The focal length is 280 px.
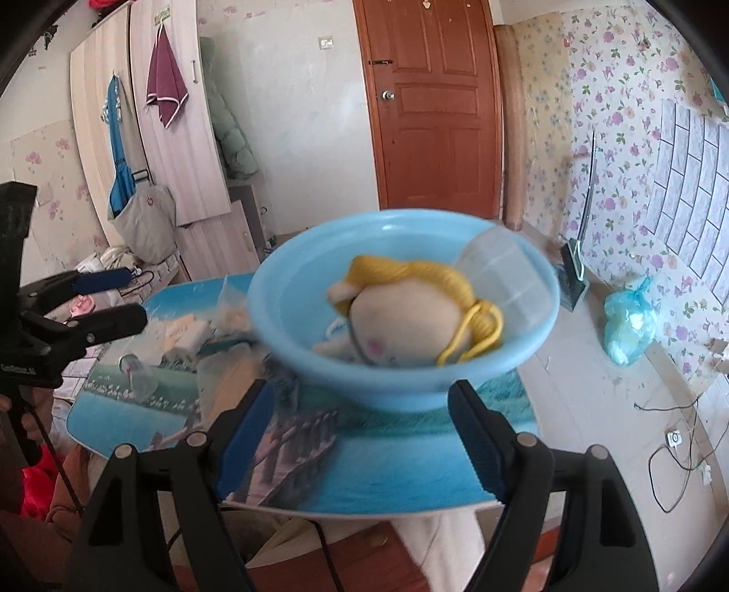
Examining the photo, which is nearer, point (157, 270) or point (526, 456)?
point (526, 456)

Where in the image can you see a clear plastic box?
(505,278)

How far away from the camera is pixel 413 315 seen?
15.4cm

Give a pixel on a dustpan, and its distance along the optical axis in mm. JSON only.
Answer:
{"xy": [574, 273], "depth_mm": 1049}

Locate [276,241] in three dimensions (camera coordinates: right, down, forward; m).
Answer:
(-0.552, -0.422, 1.715)

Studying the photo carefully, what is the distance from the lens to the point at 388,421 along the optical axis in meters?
0.211

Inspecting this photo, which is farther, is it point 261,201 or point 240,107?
point 261,201

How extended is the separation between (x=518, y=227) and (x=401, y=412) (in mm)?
1815

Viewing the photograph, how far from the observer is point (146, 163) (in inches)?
29.76

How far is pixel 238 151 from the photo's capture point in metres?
1.123

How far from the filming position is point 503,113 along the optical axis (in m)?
1.358

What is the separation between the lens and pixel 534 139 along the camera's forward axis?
1.229 m

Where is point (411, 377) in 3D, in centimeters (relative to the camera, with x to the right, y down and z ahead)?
(2.3, 3.3, 12.8)

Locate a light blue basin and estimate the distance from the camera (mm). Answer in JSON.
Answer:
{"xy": [364, 380], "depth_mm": 131}

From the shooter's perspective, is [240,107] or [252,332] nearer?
[252,332]

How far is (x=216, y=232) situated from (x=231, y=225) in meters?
0.072

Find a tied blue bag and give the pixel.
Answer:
(631, 328)

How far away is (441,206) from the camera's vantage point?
73.07 inches

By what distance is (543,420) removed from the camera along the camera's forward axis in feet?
2.318

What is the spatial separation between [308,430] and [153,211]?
107.5cm

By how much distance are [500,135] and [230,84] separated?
172.3 cm
